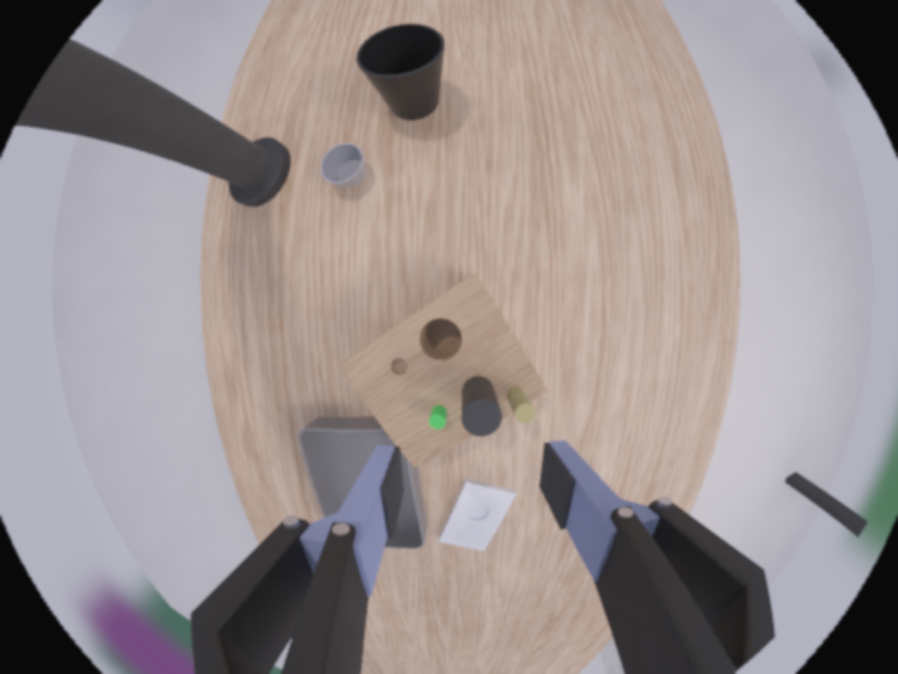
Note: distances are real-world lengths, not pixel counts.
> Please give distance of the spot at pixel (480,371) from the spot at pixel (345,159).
0.260 m
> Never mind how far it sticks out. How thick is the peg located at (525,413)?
0.015 m
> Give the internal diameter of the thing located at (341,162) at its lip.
0.043 m
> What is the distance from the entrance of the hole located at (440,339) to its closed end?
0.042 m
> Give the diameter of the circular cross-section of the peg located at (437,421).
0.013 m
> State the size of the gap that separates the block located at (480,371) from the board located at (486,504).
0.072 m
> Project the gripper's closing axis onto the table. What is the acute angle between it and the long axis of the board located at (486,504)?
72°
